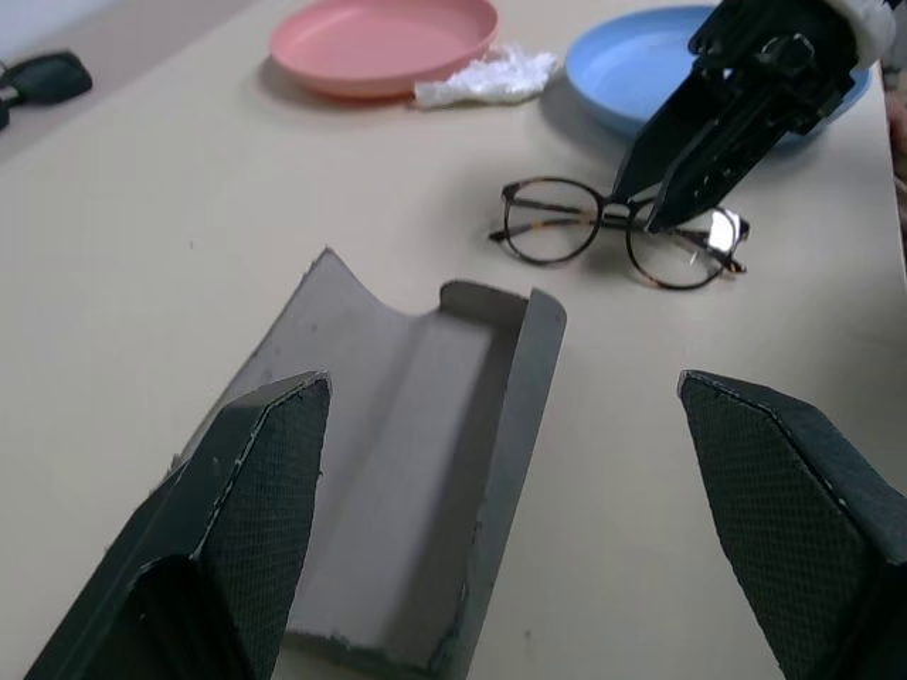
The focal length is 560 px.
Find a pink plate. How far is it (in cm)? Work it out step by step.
Position in the image: (347, 48)
Edges: (271, 48), (486, 48)
Size in pixels = 486 - 271 = 215 px
True size ≈ 18.0 cm
Depth = focal length · true size / size in pixels = 560 · 18.0 / 215 = 46.9 cm
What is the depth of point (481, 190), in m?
0.34
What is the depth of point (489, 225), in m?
0.32
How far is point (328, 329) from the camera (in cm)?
27.4
